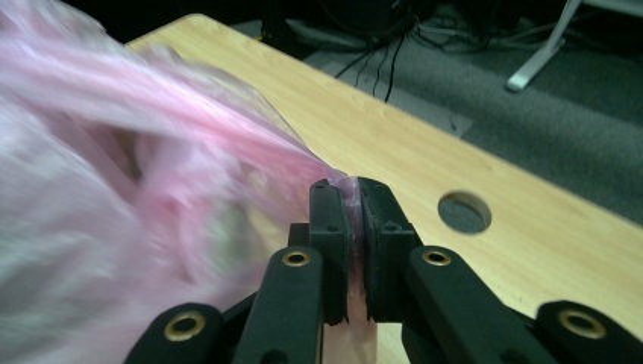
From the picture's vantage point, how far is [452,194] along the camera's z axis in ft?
1.070

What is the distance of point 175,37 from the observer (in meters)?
0.535

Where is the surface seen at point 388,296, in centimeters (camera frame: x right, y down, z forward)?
(1.6, 2.7, 7.7)

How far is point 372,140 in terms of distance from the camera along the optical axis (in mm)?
375

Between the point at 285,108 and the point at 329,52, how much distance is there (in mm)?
1372

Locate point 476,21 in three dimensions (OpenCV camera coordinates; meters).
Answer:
(0.715, -0.732, 1.498)

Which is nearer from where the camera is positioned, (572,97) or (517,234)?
(517,234)

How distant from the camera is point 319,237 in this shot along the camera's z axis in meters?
0.077

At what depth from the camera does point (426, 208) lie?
1.039 ft

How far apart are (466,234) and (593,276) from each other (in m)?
0.103

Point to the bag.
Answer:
[152, 226]

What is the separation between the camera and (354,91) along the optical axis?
0.430 metres

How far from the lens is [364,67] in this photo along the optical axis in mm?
1569

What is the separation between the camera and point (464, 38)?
166.4cm

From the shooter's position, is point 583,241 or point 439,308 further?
point 583,241

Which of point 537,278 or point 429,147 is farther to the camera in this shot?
point 429,147

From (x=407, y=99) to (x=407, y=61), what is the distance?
0.922 ft

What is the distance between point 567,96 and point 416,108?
65.1 centimetres
